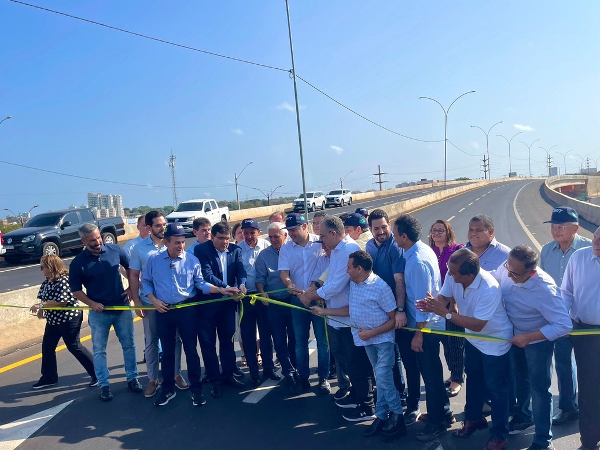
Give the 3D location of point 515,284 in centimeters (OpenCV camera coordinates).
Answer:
(177, 49, 400)

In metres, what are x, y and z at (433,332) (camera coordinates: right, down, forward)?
(1.22, 0.99, 4.44)

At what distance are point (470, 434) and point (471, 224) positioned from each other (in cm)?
204

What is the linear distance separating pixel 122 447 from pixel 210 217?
2416cm

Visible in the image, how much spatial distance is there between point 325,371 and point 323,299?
0.88 metres

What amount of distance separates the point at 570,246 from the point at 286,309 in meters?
3.14

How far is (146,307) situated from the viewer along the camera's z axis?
18.7 ft

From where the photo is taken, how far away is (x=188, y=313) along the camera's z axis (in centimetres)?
552

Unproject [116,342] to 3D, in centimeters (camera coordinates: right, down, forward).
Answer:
(-305, 195, 795)

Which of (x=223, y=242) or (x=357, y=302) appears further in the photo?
(x=223, y=242)

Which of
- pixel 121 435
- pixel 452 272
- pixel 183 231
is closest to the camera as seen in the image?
pixel 452 272

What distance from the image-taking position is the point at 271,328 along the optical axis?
19.5ft

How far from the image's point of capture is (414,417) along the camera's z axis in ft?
15.5

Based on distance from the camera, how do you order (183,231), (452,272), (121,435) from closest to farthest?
1. (452,272)
2. (121,435)
3. (183,231)

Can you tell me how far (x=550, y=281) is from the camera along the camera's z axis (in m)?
3.91

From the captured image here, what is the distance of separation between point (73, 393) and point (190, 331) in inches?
67.8

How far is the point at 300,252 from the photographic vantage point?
18.8 ft

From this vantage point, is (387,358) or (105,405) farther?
(105,405)

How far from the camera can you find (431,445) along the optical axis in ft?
13.9

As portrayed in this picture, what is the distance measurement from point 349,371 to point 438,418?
3.13 feet

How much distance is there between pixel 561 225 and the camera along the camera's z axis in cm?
481

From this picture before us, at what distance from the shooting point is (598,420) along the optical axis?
3.81 m

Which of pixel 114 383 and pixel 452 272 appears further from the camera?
pixel 114 383
